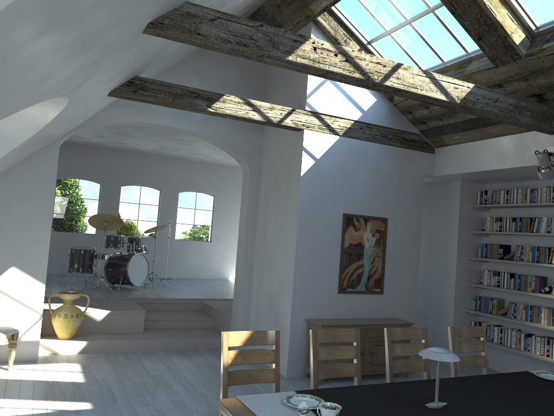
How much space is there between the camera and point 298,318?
5978 mm

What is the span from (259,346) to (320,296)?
124 centimetres

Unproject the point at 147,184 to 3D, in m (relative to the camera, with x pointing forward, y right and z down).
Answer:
(11.53, -3.10, -0.55)

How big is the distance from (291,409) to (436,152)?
521 cm

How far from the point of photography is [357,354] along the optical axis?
394cm

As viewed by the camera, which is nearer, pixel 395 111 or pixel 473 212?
pixel 395 111

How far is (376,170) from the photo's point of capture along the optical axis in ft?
21.5

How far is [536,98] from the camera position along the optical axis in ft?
17.1

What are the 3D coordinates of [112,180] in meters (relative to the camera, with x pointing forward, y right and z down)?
(11.17, -3.84, -0.65)

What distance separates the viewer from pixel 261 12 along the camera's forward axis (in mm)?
6569

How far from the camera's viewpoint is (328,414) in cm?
256

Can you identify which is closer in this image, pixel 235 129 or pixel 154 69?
pixel 154 69

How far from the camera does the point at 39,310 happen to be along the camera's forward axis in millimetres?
5837

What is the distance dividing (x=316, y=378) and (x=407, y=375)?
3057 millimetres

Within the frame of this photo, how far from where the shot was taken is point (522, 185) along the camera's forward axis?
6.92 meters

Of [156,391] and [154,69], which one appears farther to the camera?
[154,69]

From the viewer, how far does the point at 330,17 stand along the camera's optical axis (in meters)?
6.14

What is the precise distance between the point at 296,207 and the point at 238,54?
2.68 meters

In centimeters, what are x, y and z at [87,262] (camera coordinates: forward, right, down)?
(873, -345, 100)

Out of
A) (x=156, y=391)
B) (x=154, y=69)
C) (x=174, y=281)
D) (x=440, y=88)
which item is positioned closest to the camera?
(x=440, y=88)

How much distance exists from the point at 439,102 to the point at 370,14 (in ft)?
6.54

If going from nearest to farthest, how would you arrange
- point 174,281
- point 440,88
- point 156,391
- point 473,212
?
point 440,88 < point 156,391 < point 473,212 < point 174,281

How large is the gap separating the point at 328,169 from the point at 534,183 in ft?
9.89
